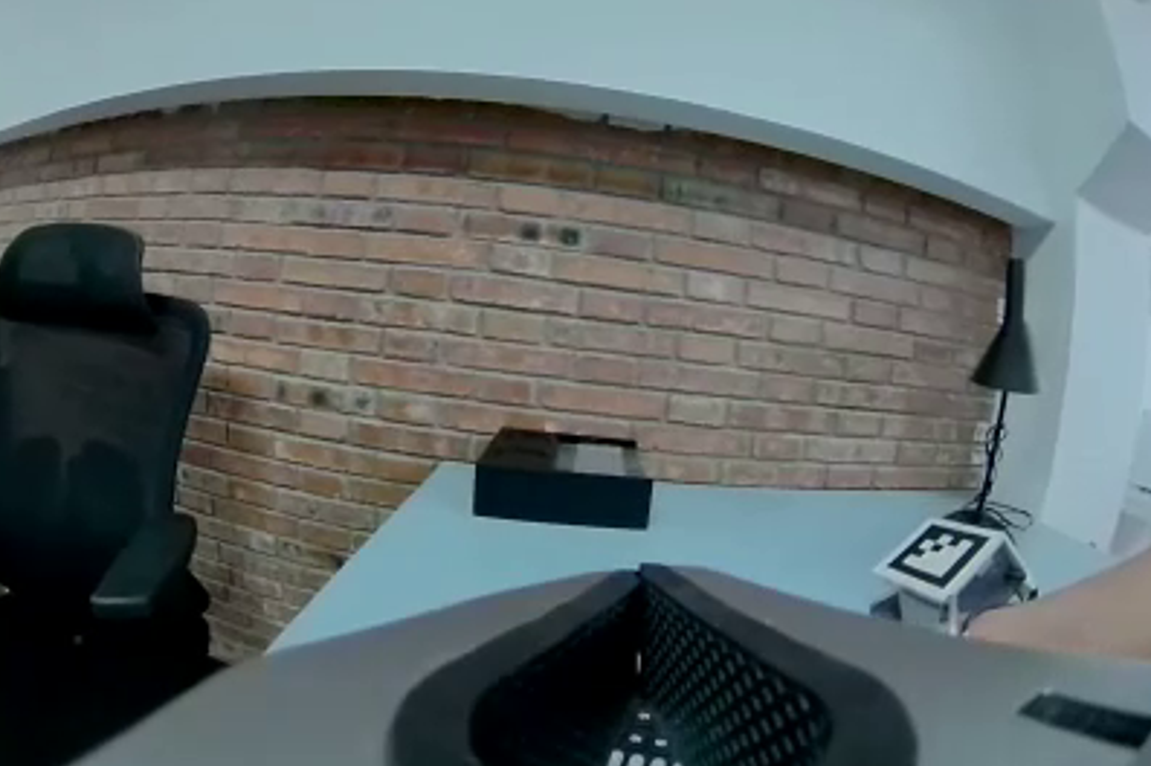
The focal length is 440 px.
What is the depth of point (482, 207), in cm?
73.6
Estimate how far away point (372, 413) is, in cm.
73.3
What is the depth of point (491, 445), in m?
0.639
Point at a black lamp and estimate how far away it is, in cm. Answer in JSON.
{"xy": [1007, 369], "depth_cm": 57.6}
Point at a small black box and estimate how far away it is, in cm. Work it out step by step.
Position in the image: (532, 474)
Endpoints: (475, 470), (651, 487)
Span in pixels = √((651 − 475)² + (487 − 470)²) = 177 px
Physical span ≈ 24.2 cm
Depth = focal length × physical span ÷ span in pixels = 440 × 24.2 ÷ 177 = 60.2 cm
